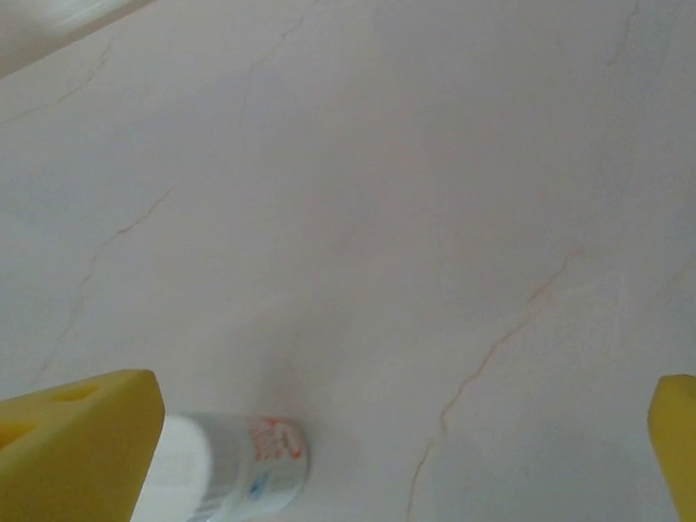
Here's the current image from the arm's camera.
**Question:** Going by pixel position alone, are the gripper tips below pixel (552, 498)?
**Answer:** No.

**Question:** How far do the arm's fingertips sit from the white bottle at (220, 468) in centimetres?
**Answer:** My estimate: 12.7 centimeters.

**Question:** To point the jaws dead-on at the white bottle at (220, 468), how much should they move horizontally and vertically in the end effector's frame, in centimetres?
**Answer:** Move 6.8 centimeters left and 9.3 centimeters down.

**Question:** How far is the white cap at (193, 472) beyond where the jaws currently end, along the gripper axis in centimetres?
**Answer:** The white cap at (193, 472) is 4.8 centimeters ahead.

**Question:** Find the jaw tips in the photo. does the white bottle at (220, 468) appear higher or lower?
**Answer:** In the photo, the white bottle at (220, 468) appears lower than the jaw tips.

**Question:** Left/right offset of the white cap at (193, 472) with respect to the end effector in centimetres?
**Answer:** About 7.6 centimeters left.

